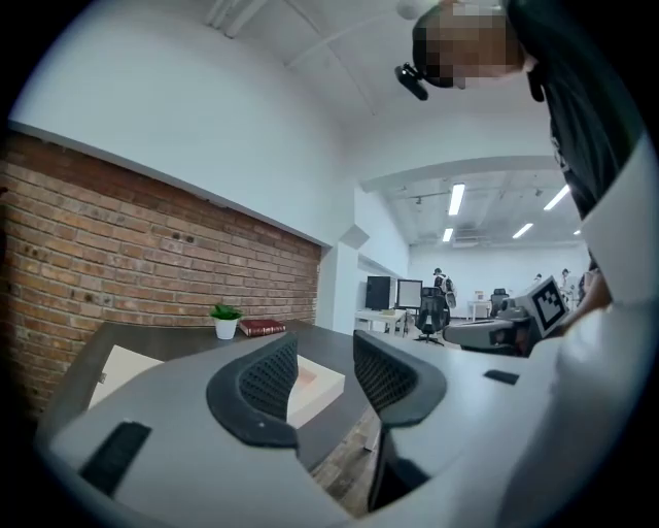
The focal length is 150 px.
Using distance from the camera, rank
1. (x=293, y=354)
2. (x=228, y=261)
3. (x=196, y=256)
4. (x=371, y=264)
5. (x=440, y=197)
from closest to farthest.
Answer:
(x=293, y=354), (x=196, y=256), (x=228, y=261), (x=371, y=264), (x=440, y=197)

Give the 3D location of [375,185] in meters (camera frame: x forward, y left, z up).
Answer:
(1.510, -0.506, 0.785)

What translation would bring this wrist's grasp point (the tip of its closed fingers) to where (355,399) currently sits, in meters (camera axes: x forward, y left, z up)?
(0.217, -0.068, -0.322)

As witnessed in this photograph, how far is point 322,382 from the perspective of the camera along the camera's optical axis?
0.326m

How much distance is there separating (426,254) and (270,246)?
5.193 metres

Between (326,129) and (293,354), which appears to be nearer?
(293,354)

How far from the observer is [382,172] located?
1.359m

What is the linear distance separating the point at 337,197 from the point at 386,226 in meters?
1.947

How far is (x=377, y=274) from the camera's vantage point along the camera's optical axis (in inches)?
108.47

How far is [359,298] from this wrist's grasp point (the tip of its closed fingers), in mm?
2080

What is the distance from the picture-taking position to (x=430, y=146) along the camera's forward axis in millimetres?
1095

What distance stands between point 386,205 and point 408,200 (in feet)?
1.642

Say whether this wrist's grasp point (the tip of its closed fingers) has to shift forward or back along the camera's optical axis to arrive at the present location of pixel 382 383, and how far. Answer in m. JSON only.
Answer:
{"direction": "back", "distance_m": 0.042}

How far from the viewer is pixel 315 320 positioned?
138.6 centimetres

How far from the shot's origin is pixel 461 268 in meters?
3.936

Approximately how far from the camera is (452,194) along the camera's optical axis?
2336 mm

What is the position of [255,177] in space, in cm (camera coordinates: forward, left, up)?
(79.9, 41.8, 47.6)

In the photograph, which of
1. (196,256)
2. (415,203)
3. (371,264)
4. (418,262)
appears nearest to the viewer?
(196,256)

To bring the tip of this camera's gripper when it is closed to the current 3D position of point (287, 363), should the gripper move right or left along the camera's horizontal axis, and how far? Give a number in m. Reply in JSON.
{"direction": "left", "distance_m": 0.032}

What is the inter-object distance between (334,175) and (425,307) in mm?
2604

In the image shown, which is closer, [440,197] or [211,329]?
[211,329]

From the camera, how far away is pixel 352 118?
1.583m

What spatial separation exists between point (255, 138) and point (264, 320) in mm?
1135

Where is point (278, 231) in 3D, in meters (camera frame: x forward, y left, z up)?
(1.101, 0.359, 0.205)

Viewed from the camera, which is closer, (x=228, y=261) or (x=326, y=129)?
(x=228, y=261)

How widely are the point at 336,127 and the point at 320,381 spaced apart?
2363 millimetres

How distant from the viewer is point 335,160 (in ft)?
5.057
